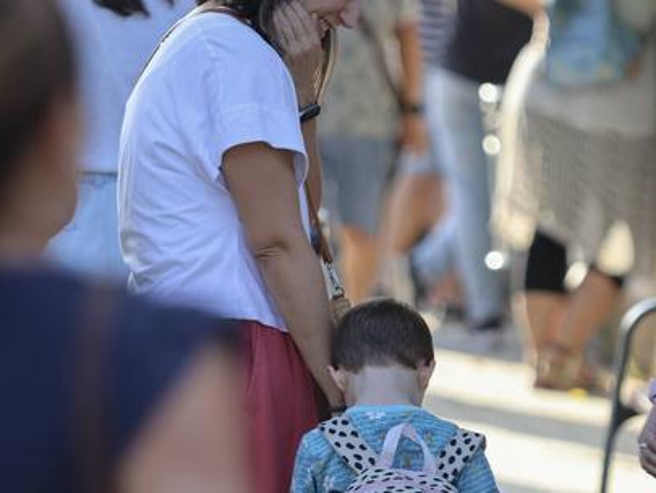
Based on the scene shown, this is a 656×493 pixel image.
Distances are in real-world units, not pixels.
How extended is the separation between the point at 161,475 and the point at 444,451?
160 inches

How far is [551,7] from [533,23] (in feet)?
6.51

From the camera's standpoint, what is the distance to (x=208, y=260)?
27.1ft

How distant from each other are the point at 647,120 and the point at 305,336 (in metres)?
9.56

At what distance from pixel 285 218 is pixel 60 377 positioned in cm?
394

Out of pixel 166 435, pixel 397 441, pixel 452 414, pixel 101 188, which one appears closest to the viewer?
pixel 166 435

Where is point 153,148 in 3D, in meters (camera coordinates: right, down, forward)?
(-0.29, -0.17, 8.21)

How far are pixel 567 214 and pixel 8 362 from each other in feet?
44.8

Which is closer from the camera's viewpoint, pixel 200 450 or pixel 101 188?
pixel 200 450

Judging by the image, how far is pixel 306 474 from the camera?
26.9 feet

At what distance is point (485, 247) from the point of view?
19979 mm

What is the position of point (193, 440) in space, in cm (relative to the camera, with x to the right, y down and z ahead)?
(-12, 17, 418)

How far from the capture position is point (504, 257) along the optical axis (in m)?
20.9

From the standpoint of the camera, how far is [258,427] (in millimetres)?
8509

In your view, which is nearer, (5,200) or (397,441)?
(5,200)

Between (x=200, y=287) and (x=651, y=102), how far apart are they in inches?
383

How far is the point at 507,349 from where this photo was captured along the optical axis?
795 inches

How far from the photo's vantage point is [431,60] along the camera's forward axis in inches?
797

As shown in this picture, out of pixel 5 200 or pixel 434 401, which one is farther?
pixel 434 401

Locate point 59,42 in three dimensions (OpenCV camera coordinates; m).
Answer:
(-0.24, -0.18, 4.27)

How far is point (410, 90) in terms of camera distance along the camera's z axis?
18857 millimetres

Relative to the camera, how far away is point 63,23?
14.2ft

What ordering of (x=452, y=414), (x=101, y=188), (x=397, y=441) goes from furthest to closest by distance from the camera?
(x=452, y=414) → (x=101, y=188) → (x=397, y=441)
